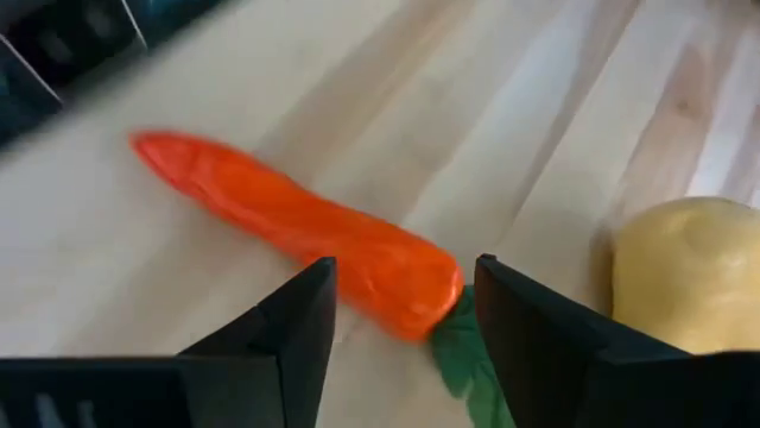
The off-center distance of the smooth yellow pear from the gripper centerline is 121 millimeters to the right.
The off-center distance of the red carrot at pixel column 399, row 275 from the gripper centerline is 3 millimeters to the left.
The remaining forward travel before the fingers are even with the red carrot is 34 millimeters.
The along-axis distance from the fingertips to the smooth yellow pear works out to 53 millimeters.
